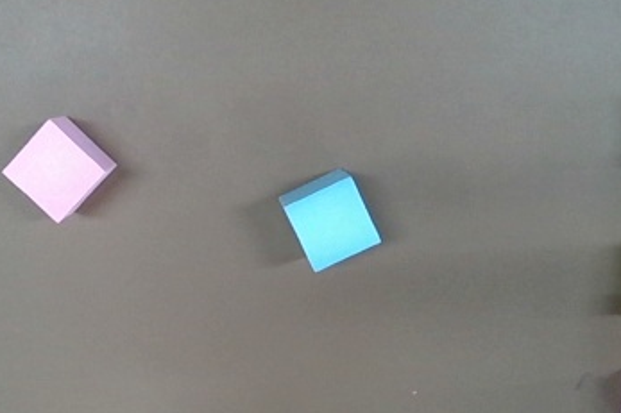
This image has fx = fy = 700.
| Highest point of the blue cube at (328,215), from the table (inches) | 2.5 |
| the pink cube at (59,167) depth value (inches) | 22.3 |
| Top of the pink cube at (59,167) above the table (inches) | 2.2 |
